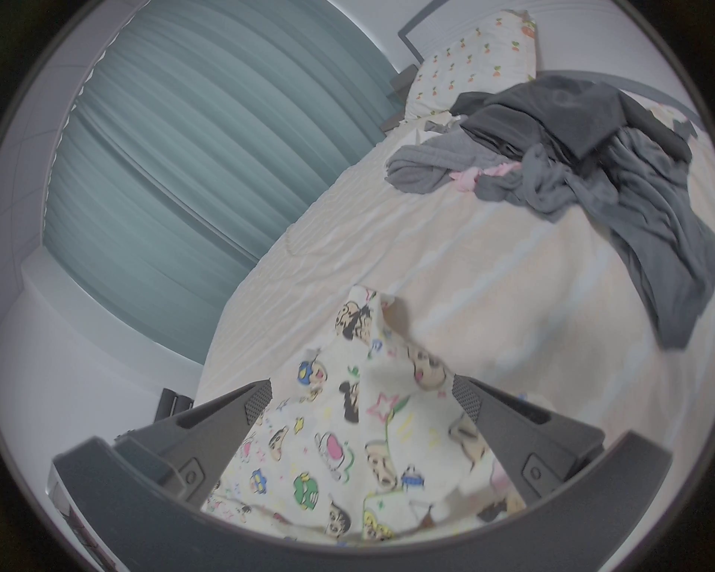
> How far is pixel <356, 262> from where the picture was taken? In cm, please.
35.4 cm
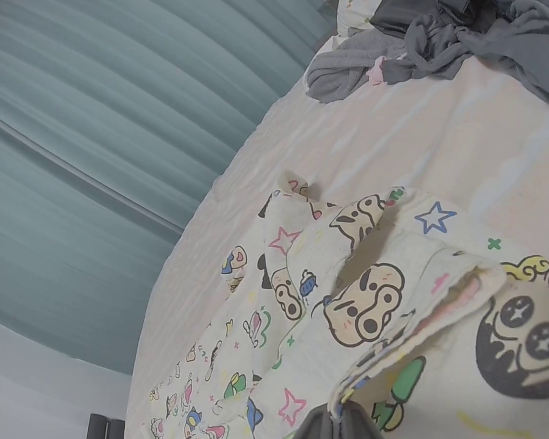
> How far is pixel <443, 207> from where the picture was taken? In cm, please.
13.6 cm
